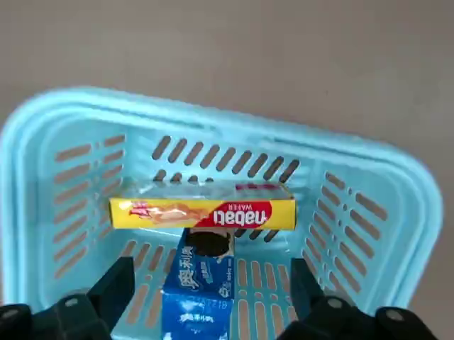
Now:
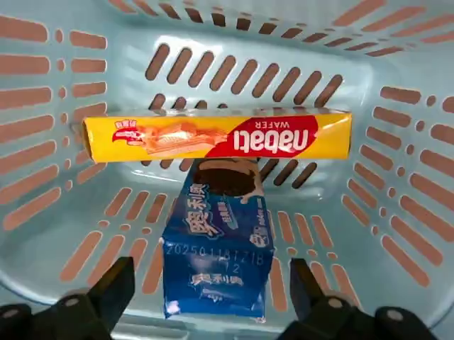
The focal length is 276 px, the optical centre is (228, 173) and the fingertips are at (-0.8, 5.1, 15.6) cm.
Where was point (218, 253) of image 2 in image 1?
[197, 301]
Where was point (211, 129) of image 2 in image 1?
[197, 209]
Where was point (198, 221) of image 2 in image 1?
[186, 277]
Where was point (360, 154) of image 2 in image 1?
[313, 219]
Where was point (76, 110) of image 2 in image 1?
[103, 189]
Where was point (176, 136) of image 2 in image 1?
[174, 213]
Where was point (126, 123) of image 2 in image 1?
[139, 203]
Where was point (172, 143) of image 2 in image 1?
[171, 218]
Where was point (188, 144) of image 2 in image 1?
[182, 219]
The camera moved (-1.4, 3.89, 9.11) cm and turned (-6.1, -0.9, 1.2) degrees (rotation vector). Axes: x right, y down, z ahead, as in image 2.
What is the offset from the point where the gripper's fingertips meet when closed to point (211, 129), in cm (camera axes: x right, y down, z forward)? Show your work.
Same point in image 1: (197, 209)
Lens distortion: small
With the camera's turn undone = (197, 209) rotated by (6.1, 0.9, -1.2) degrees = (202, 180)
Shift in y = 180 - 129 = 51 px
Pixels from centre = 180 - 173 = 7 px
Depth = (focal length * move down - pixels from centre * move ahead) / shift = (276 * 3.89 - 7 * 9.11) / 51 = (1073.64 - 63.77) / 51 = 1009.87 / 51 = 19.8 cm
Right of the camera = (x - centre x) * depth / focal length = (211 - 228) * 19.8 / 276 = -1.2 cm
Down from the camera = (y - centre y) * depth / focal length = (129 - 173) * 19.8 / 276 = -3.2 cm
Offset = (right, down, depth) - fingertips = (-1.2, -3.2, 19.8) - (-0.8, 5.1, 15.6) = (-0.4, -8.3, 4.2) cm
Would the fingertips close on that exact spot? no
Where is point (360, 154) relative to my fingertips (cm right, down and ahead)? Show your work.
Same point in image 1: (313, 219)
Lens distortion: small
With the camera's turn undone = (313, 219) rotated by (6.1, 0.9, -1.2) degrees = (317, 188)
Shift in x = 317 - 360 = -43 px
Pixels from centre = 317 - 228 = 89 px
Depth = (focal length * move right - pixels from centre * move ahead) / shift = (276 * (-1.4) - 89 * 9.11) / (-43) = (-386.4 - 810.79) / (-43) = -1197.19 / (-43) = 27.8 cm
Right of the camera: about 13.5 cm
Down from the camera: about -2.0 cm
Offset = (right, down, depth) - fingertips = (13.5, -2.0, 27.8) - (-0.8, 5.1, 15.6) = (14.3, -7.1, 12.2) cm
Would the fingertips close on that exact spot? no
